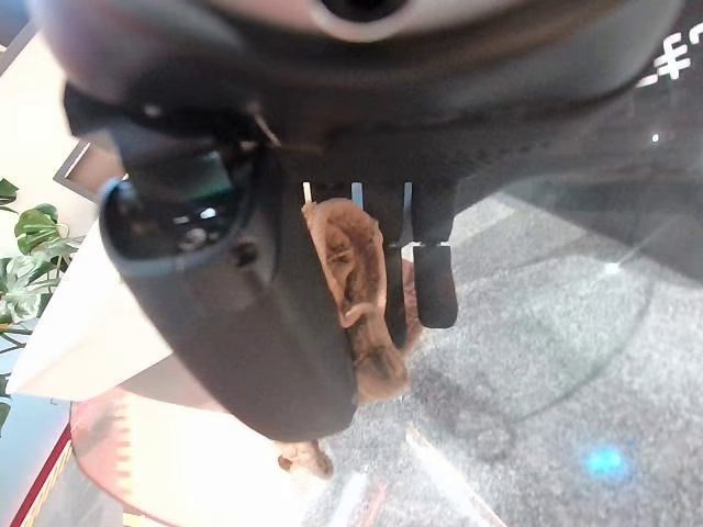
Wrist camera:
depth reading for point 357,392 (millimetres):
100
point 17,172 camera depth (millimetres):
1151
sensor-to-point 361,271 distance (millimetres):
102
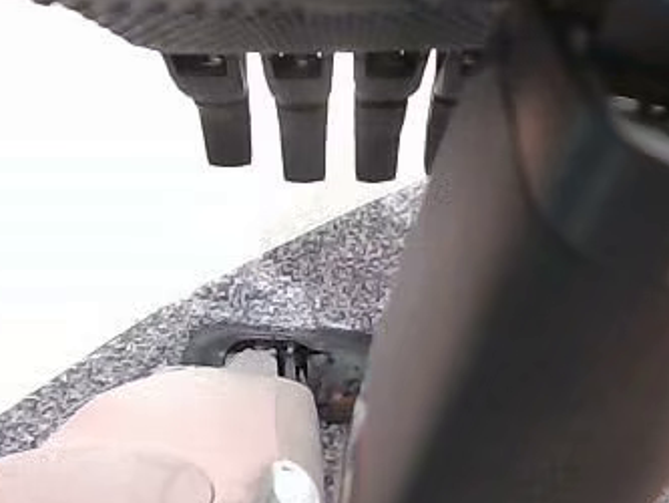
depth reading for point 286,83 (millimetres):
141
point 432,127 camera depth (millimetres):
149
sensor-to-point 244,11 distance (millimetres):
73
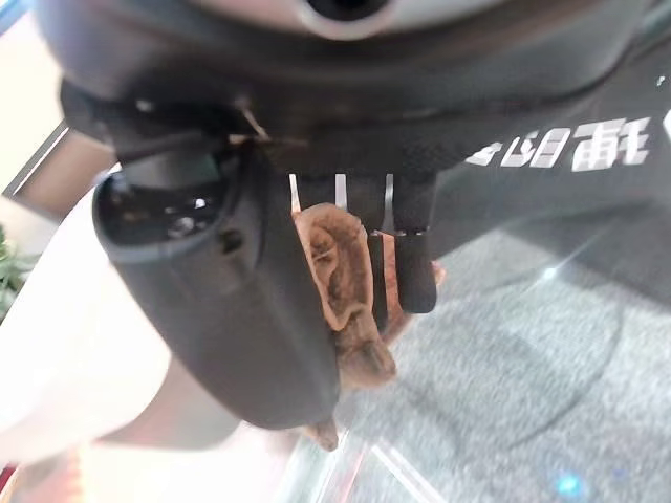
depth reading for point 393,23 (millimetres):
41
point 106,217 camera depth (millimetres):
61
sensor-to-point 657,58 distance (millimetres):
144
